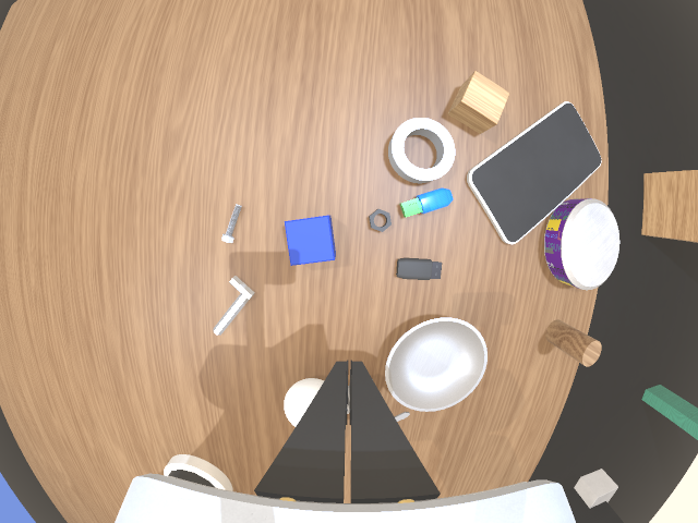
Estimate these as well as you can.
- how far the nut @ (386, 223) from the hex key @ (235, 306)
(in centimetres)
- 14.3 centimetres
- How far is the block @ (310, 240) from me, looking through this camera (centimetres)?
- 21.2 centimetres
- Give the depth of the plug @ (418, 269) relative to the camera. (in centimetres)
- 24.0 centimetres
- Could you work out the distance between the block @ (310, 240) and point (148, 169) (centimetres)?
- 17.6 centimetres
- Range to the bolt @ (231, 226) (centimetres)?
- 23.5 centimetres
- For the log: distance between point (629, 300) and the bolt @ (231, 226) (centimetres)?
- 159.2 centimetres
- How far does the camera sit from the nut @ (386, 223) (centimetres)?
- 23.5 centimetres
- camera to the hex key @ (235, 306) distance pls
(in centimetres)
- 24.4 centimetres
